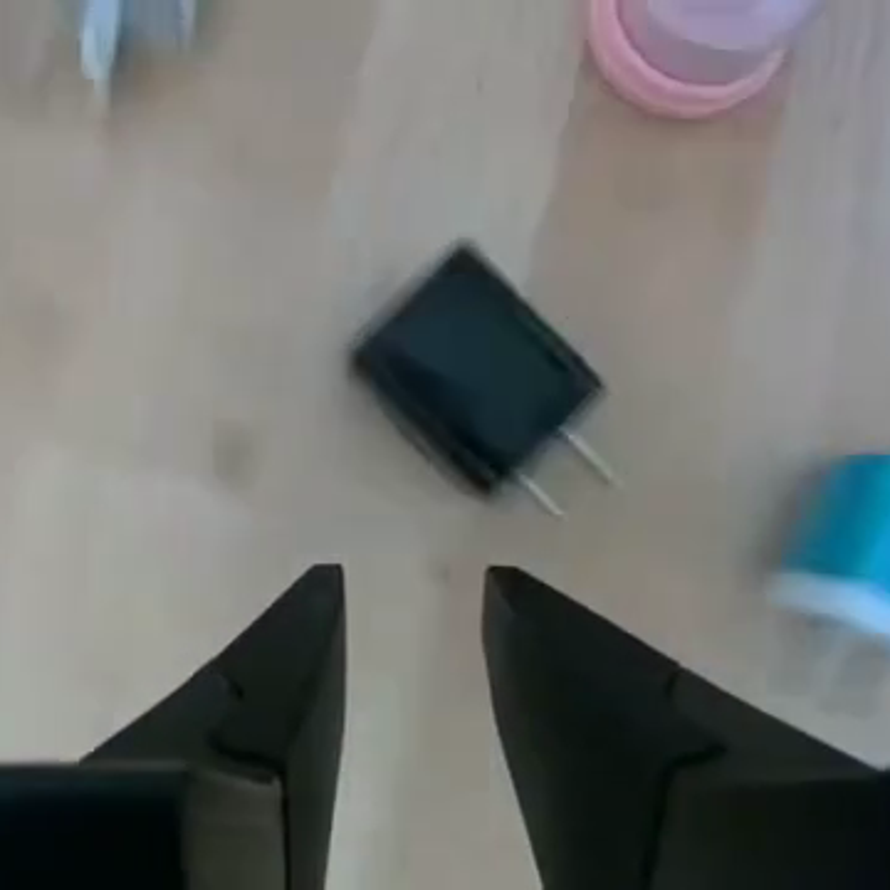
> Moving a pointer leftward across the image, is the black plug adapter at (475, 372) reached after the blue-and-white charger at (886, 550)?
Yes
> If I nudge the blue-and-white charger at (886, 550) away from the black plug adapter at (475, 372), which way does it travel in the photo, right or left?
Right
